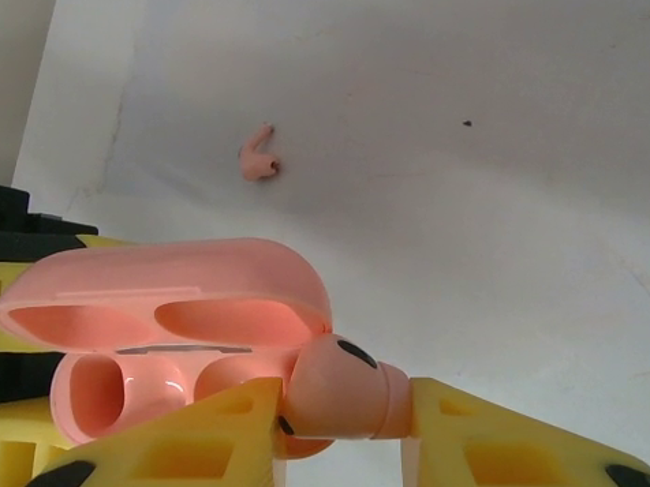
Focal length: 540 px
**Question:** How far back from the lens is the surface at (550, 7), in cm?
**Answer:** Roughly 19.0 centimetres from the viewpoint.

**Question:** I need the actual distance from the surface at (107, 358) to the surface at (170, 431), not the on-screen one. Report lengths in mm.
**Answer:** It's about 44 millimetres.

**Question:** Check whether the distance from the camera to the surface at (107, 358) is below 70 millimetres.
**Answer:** No.

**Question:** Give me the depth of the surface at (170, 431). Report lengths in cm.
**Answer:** Maybe 7.3 centimetres.

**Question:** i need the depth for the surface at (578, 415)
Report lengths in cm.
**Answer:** 17.9 centimetres.

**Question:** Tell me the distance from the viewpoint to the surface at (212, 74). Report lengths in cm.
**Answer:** Looks like 33.2 centimetres.

